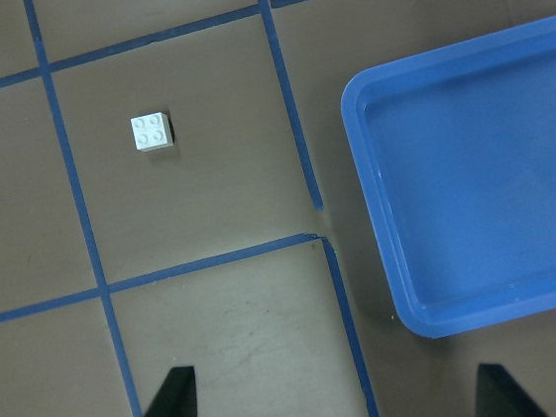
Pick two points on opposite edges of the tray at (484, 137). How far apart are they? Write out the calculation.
Real size ≈ 26.5 cm
Edges: (474, 38), (548, 309)
Size in pixels = √((548 - 474)² + (309 - 38)²) = 281 px
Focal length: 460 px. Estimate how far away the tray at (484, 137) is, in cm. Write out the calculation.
Depth = focal length · real size / size in pixels = 460 · 26.5 / 281 = 43.4 cm
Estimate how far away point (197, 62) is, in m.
0.477
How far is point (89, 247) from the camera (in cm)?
48.4
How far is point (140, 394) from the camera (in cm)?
48.4
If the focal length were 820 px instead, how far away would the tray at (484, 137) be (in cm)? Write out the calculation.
Depth = focal length · real size / size in pixels = 820 · 26.5 / 281 = 77.3 cm
